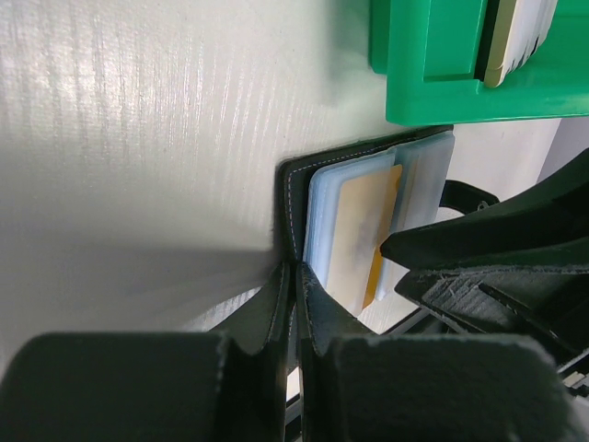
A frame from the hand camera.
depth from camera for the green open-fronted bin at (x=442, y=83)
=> roughly 10.7 cm
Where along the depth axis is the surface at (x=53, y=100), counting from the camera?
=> roughly 6.9 cm
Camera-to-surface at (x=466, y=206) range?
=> roughly 25.2 cm
